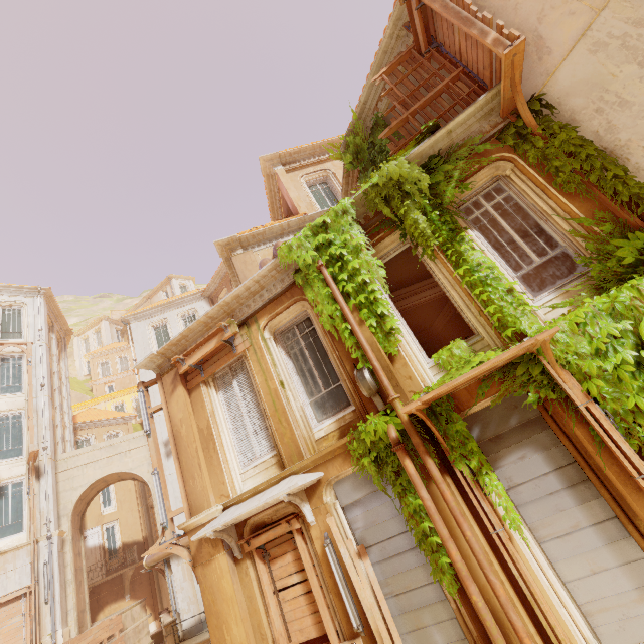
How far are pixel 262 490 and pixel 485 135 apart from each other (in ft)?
29.6

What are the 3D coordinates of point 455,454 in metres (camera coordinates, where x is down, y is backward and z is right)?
(2.25, -5.48, 2.27)

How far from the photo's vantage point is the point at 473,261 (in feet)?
20.5

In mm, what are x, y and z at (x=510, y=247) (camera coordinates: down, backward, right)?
(-2730, -11727, 6871)

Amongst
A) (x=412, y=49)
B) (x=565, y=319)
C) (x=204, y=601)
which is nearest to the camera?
(x=565, y=319)

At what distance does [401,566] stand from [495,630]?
178 cm

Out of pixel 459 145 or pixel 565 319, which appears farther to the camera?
pixel 459 145

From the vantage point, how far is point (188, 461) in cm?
821

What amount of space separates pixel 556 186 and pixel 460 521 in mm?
6122

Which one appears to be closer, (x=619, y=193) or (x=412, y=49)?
(x=619, y=193)

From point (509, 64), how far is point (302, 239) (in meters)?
4.92

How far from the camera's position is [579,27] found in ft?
18.3

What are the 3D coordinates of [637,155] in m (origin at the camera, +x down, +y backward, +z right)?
(-2.70, -5.21, 5.11)

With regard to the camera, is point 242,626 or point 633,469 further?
point 242,626

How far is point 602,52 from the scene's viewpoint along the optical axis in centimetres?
536

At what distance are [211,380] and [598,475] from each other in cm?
839

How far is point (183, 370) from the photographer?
8.79 metres

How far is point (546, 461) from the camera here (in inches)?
210

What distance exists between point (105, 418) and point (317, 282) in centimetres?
3144

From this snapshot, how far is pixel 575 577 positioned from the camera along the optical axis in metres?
4.86

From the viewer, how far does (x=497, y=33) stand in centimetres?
568

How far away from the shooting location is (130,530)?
87.4 ft

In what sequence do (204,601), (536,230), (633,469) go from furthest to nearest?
(536,230), (204,601), (633,469)
